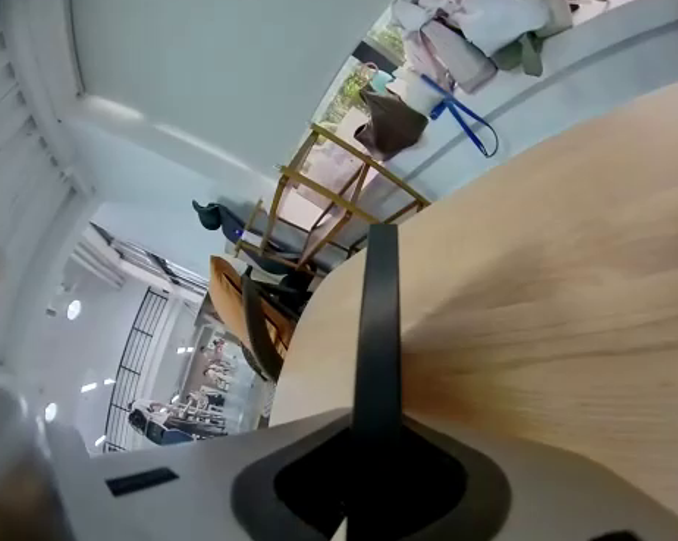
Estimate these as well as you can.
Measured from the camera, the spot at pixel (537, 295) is 11.1 cm away.
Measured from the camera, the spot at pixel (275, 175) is 137.7 cm away.
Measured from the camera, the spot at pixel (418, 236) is 28.4 cm away.
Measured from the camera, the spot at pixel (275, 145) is 118.6 cm away.
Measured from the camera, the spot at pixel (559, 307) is 9.4 cm away.
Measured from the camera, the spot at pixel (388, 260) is 11.2 cm away.
